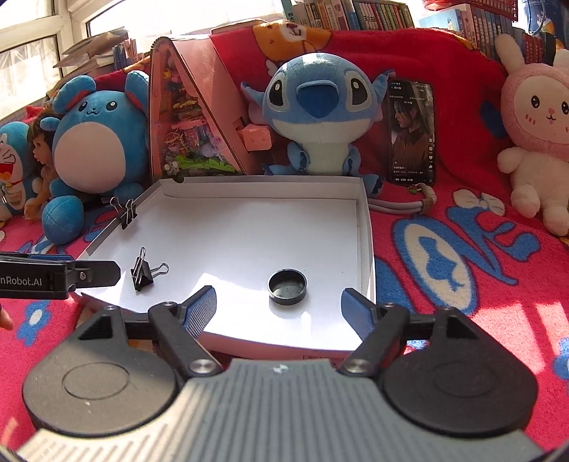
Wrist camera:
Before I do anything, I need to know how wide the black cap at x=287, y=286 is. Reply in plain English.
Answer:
To grasp the black cap at x=287, y=286, the gripper must open about 3.3 cm.
